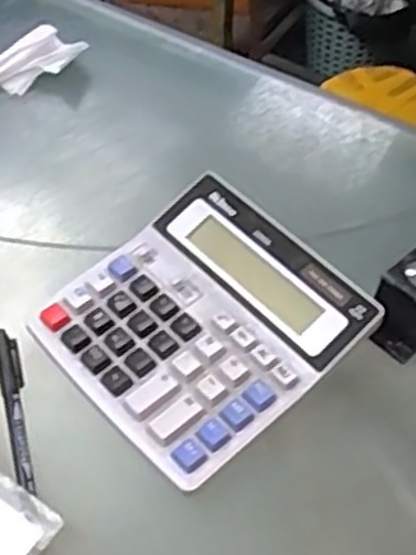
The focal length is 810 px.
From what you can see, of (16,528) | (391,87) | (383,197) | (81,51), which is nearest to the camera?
(16,528)

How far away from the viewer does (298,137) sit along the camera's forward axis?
629 mm

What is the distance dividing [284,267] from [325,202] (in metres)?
0.11

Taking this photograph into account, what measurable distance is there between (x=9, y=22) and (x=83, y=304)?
0.34m

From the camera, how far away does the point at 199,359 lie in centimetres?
48.0

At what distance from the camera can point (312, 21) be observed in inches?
67.33

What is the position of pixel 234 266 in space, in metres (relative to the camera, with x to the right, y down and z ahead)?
(0.017, -0.007, 0.517)

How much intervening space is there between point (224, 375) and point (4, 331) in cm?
14.8

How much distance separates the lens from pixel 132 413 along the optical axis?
463mm

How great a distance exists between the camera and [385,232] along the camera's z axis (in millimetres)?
580

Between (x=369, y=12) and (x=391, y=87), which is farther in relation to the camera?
(x=369, y=12)

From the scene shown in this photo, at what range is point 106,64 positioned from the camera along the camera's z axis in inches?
26.84

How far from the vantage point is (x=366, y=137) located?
0.64 metres

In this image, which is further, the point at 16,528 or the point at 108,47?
the point at 108,47

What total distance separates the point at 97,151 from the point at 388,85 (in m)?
0.86

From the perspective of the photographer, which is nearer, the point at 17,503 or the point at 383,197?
the point at 17,503

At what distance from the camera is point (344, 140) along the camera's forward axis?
0.64 metres

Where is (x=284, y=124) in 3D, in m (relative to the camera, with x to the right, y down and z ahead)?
(0.060, -0.119, 0.634)

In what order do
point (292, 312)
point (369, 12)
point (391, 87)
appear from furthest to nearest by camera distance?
point (369, 12) → point (391, 87) → point (292, 312)

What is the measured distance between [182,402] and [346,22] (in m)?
1.39

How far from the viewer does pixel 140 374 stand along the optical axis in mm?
478

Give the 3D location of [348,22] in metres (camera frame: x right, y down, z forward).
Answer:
(0.291, -0.526, 1.679)

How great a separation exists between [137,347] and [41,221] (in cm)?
15.0
